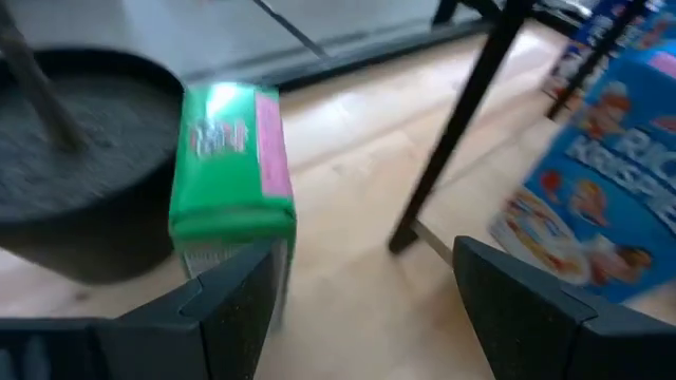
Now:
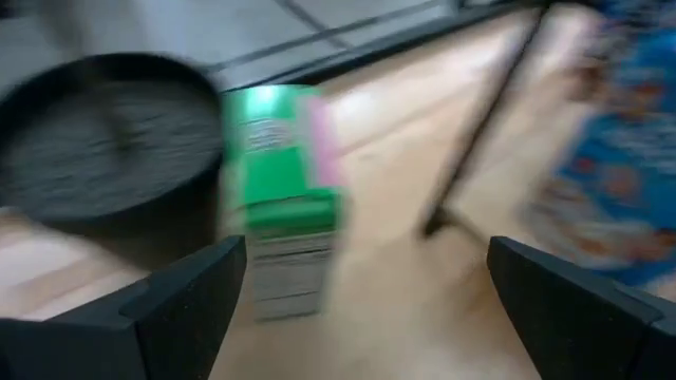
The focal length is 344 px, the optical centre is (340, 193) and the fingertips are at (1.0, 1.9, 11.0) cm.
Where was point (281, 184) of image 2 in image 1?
[228, 191]
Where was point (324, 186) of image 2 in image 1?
[275, 195]
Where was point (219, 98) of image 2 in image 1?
[182, 97]
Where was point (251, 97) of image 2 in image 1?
[208, 94]
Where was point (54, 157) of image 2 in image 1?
out of view
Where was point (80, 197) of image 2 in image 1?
[12, 200]
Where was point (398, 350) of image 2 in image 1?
[364, 370]
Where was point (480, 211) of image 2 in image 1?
[450, 227]
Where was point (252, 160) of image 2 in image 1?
[200, 163]
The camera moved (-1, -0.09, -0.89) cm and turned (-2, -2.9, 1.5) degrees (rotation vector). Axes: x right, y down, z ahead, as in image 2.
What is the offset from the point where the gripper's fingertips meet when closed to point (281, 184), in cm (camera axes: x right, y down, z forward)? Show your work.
Same point in image 1: (228, 191)
Lens distortion: small
Without the rotation = (228, 191) rotated by (2, 2.9, -1.5) degrees = (247, 182)
Shift in x = 247 - 281 = -34 px
Pixels from centre = 247 - 340 = -93 px
Depth = (focal length * move right - pixels from centre * move ahead) / shift = (344 * (-1) - (-93) * (-0.89)) / (-34) = (-344 - 82.77) / (-34) = -426.77 / (-34) = 12.6 cm
Right of the camera = (x - centre x) * depth / focal length = (281 - 340) * 12.6 / 344 = -2.2 cm
Down from the camera = (y - centre y) * depth / focal length = (184 - 193) * 12.6 / 344 = -0.3 cm
Offset = (right, down, depth) - fingertips = (-2.2, -0.3, 12.6) - (1.0, 1.9, 11.0) = (-3.2, -2.2, 1.6) cm
Between the fingers? no
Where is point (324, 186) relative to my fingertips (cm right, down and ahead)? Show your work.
Same point in image 1: (275, 195)
Lens distortion: small
Without the rotation = (275, 195) rotated by (2, 2.9, -1.5) degrees = (293, 184)
Shift in x = 293 - 324 = -31 px
Pixels from centre = 293 - 340 = -47 px
Depth = (focal length * move right - pixels from centre * move ahead) / shift = (344 * (-1) - (-47) * (-0.89)) / (-31) = (-344 - 41.83) / (-31) = -385.83 / (-31) = 12.4 cm
Right of the camera = (x - centre x) * depth / focal length = (324 - 340) * 12.4 / 344 = -0.6 cm
Down from the camera = (y - centre y) * depth / focal length = (186 - 193) * 12.4 / 344 = -0.3 cm
Offset = (right, down, depth) - fingertips = (-0.6, -0.3, 12.4) - (1.0, 1.9, 11.0) = (-1.6, -2.2, 1.4) cm
Between the fingers? no
